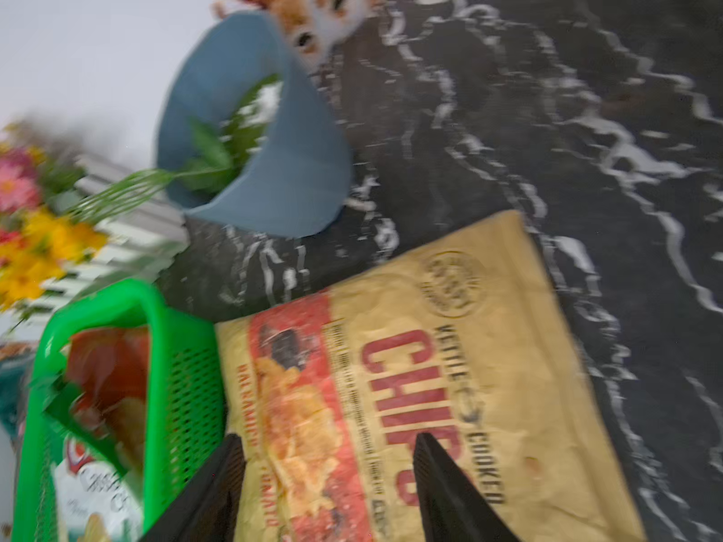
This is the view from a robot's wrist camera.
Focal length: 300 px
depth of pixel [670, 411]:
17.9 centimetres
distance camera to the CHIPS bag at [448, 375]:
22.2 centimetres
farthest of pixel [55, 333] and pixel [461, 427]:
pixel [55, 333]
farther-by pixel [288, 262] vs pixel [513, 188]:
7.8 centimetres
